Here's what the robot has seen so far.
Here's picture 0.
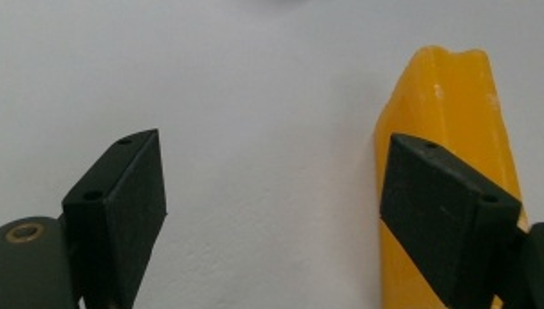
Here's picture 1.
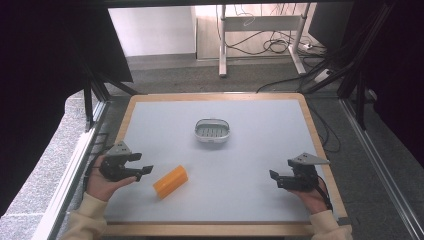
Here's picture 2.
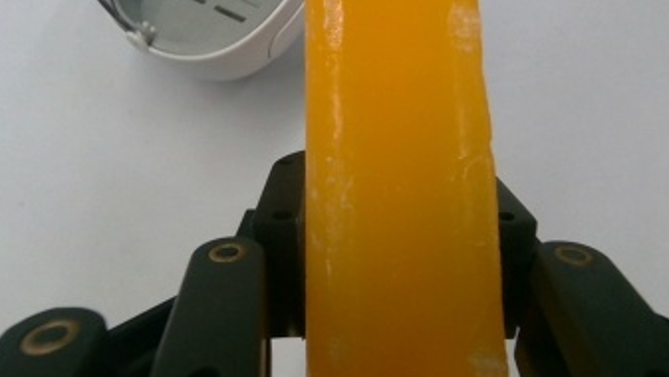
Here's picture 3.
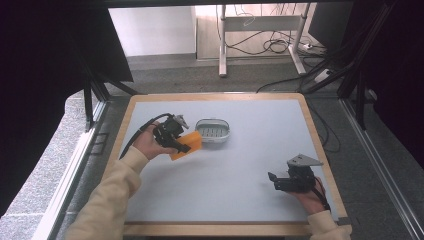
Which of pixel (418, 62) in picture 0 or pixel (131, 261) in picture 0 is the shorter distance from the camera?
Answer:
Pixel (131, 261) in picture 0.
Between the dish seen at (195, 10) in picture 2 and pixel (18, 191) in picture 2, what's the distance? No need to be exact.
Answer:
5 inches.
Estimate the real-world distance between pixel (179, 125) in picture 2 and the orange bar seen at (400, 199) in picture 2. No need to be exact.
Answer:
6 inches.
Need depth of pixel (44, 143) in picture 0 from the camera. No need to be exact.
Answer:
8 inches.
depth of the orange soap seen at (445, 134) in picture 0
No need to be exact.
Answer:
6 inches.
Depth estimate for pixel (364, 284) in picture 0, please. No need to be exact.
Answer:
7 inches.
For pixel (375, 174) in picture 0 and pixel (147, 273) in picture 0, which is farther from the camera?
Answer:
Pixel (375, 174) in picture 0.
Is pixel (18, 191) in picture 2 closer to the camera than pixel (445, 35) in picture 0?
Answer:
Yes.
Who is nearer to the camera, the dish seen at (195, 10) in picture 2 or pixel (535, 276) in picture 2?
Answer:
Pixel (535, 276) in picture 2.
